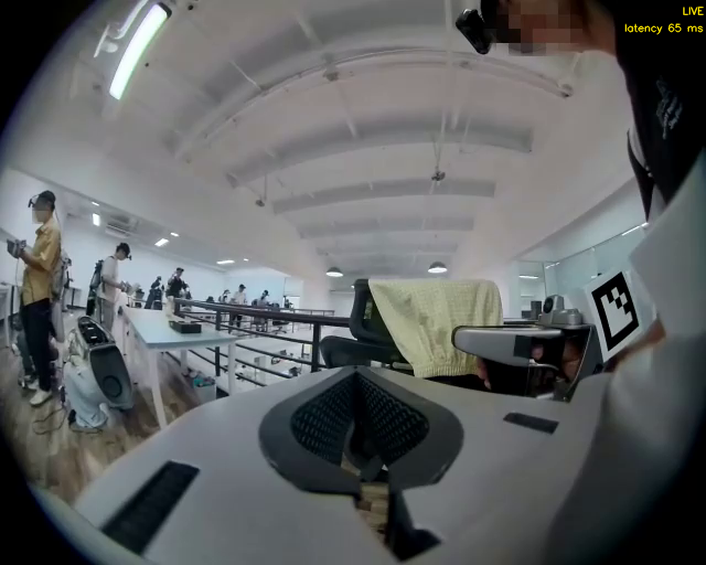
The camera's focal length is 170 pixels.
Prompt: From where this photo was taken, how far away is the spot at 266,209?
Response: 3.94 m

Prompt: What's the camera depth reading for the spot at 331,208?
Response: 3.99 m

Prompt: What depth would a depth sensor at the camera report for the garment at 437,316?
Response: 0.22 m

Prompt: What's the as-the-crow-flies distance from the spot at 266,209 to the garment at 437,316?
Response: 4.88 m

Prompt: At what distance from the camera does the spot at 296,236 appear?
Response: 5.08 m

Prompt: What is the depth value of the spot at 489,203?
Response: 3.02 m

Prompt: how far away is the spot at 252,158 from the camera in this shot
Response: 2.33 m

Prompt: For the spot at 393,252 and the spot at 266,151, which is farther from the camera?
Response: the spot at 393,252

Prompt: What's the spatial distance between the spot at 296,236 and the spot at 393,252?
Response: 3.25 m

